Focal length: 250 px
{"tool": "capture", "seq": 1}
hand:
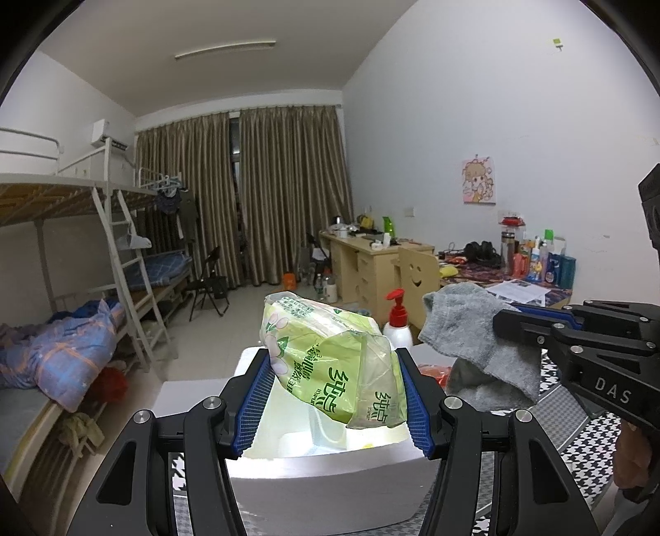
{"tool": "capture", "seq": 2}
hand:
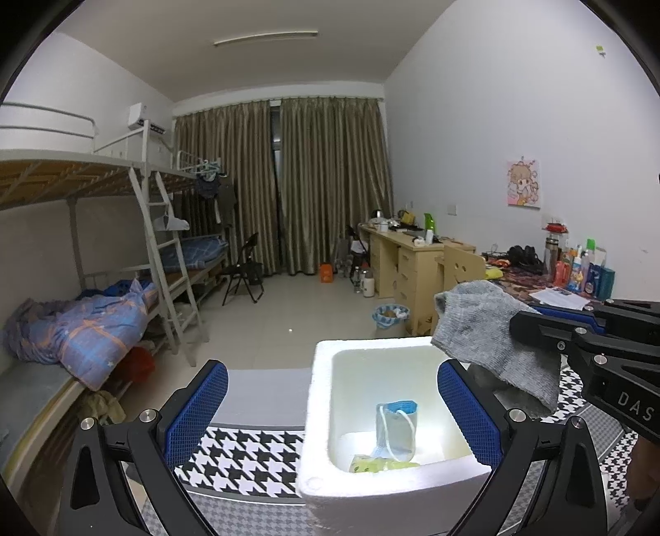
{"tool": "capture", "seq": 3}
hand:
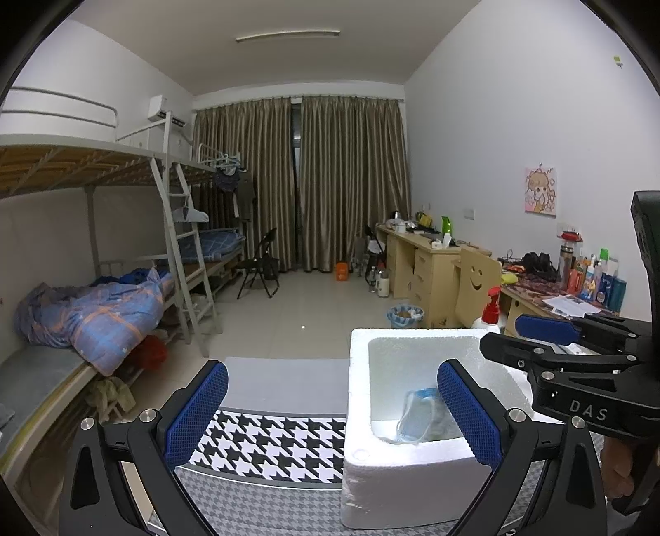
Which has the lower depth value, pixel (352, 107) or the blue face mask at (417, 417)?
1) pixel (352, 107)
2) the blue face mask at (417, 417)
2) the blue face mask at (417, 417)

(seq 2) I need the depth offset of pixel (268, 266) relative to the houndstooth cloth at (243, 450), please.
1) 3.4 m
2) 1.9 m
1) 3.4 m

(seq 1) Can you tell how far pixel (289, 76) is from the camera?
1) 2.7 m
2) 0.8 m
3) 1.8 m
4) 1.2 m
1) 2.7 m

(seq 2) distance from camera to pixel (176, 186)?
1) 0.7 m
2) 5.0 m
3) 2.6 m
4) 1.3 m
3) 2.6 m

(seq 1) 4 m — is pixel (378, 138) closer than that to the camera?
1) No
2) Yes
2) Yes

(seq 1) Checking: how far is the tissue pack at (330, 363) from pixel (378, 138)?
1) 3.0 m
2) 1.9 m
1) 3.0 m

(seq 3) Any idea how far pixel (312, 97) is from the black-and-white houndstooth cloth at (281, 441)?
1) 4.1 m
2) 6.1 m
1) 4.1 m

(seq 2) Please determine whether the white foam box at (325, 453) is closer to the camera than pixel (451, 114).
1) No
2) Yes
2) Yes

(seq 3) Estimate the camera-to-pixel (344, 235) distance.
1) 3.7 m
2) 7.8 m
1) 3.7 m

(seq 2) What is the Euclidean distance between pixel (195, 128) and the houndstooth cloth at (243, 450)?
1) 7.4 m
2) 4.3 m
2) 4.3 m

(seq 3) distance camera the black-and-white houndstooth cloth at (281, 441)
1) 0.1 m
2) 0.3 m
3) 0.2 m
2) 0.3 m

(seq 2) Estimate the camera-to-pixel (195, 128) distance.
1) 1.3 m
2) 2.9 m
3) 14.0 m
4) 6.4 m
2) 2.9 m

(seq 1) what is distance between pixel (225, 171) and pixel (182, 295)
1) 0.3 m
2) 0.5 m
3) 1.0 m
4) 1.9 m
4) 1.9 m

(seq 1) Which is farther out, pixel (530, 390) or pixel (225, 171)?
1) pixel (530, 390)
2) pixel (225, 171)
2) pixel (225, 171)

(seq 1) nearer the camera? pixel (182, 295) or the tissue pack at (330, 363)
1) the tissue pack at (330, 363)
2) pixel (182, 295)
1) the tissue pack at (330, 363)

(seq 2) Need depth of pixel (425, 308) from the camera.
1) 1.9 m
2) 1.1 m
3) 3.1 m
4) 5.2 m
1) 1.9 m

